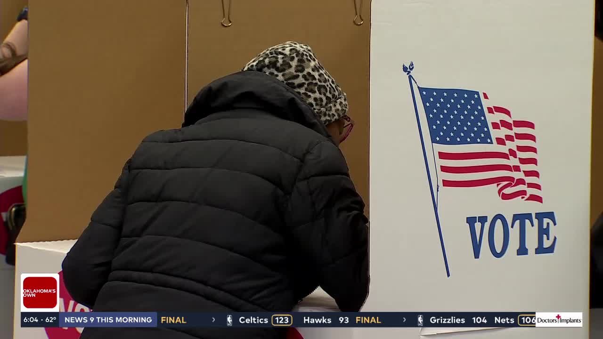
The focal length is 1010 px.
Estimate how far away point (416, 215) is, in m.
2.438
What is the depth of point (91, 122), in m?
3.258
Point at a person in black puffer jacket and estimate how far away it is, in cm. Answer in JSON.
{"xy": [232, 206], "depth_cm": 227.9}
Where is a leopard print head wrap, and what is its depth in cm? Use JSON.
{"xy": [303, 78], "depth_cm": 258.8}
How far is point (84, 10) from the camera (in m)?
3.220
